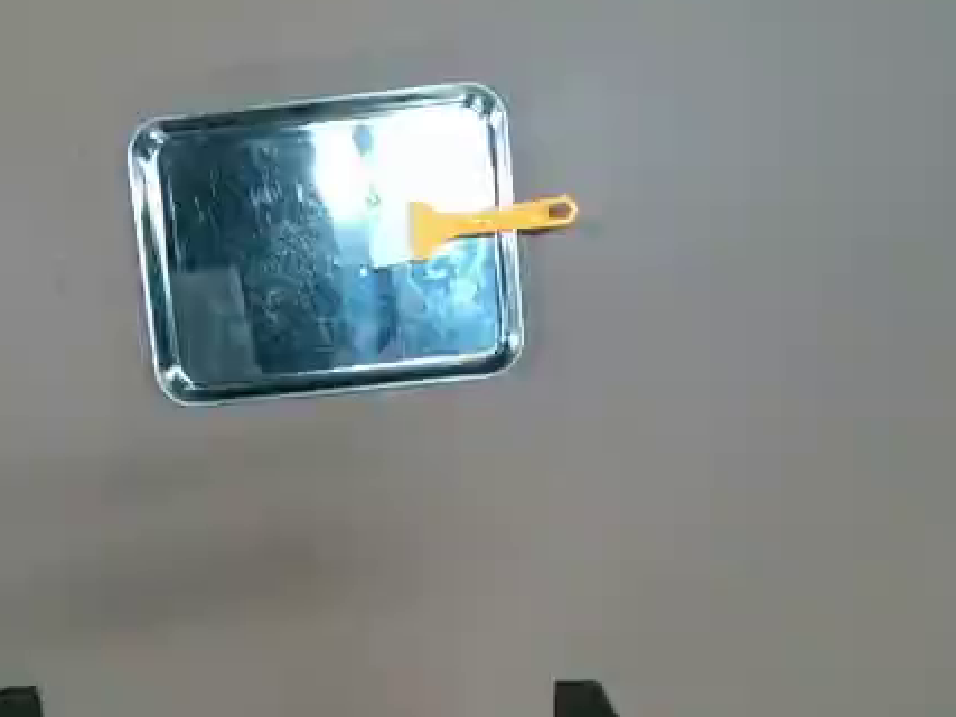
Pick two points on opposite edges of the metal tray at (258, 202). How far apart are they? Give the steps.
Actual size ~ 20.6 cm
Opposite edges: (312, 102), (344, 389)
Size in the image = sqrt((344 - 312)**2 + (389 - 102)**2) = 289 px
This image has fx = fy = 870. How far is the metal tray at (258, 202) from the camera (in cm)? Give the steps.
Depth = focal length * actual size / size in the image = 870 * 20.6 / 289 = 62.0 cm
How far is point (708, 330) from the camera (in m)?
0.629
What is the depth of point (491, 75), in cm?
61.1
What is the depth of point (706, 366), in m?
0.632
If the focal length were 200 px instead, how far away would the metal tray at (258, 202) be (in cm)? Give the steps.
Depth = focal length * actual size / size in the image = 200 * 20.6 / 289 = 14.3 cm
